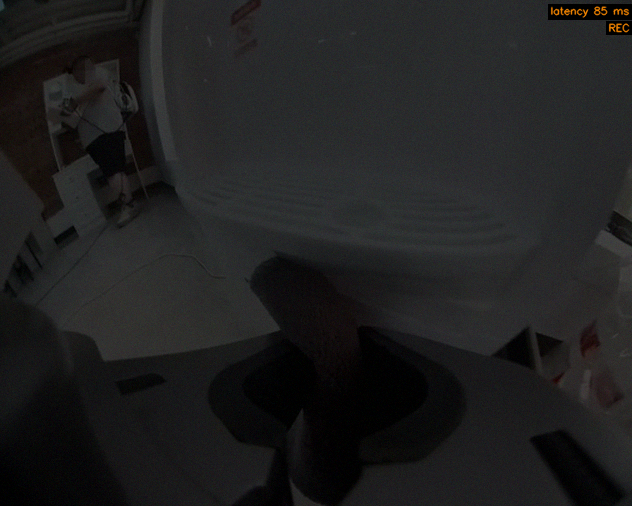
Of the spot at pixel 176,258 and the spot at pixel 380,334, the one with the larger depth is the spot at pixel 176,258.
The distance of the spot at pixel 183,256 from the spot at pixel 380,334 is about 1.035 meters.
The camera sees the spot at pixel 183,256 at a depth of 0.839 meters.
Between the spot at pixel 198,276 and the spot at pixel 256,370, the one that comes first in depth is the spot at pixel 256,370.
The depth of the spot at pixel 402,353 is 0.069 meters.
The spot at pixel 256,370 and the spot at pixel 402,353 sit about 0.062 meters from each other.
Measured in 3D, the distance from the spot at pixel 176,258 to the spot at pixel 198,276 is 0.257 meters.
